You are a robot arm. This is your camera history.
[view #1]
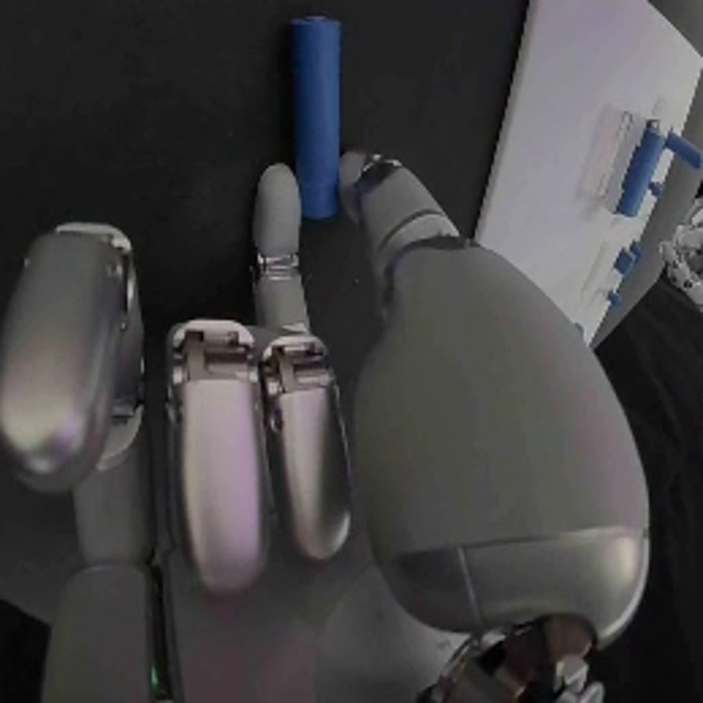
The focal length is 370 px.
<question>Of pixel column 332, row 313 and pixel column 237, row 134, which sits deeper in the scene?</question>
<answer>Pixel column 332, row 313.</answer>
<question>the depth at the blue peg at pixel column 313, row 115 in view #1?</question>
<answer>About 0.097 m.</answer>
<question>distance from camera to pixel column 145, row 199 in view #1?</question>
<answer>About 0.097 m.</answer>
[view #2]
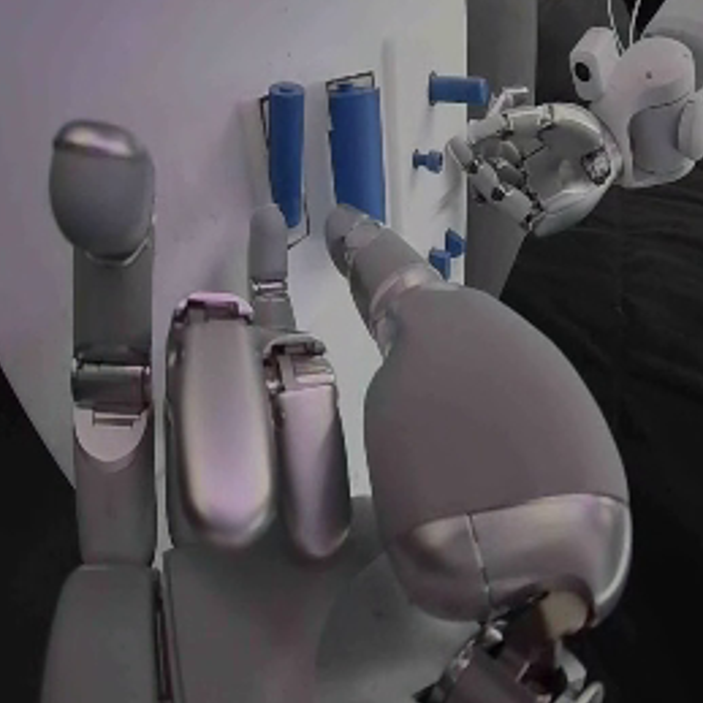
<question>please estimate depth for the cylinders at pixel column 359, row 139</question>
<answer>About 0.154 m.</answer>
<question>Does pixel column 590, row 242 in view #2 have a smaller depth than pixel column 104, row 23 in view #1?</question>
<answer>Nope.</answer>
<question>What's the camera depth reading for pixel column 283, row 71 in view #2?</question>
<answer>About 0.142 m.</answer>
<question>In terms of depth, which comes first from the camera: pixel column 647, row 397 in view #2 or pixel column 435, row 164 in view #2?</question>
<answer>Pixel column 435, row 164 in view #2.</answer>
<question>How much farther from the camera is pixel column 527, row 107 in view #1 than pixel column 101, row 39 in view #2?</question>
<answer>0.068 m.</answer>
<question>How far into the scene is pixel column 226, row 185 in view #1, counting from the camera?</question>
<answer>About 0.108 m.</answer>
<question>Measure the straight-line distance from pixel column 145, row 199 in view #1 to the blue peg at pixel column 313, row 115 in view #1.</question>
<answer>About 0.056 m.</answer>
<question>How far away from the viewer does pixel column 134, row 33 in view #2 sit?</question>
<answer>About 0.088 m.</answer>
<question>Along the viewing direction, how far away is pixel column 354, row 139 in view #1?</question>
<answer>About 0.121 m.</answer>
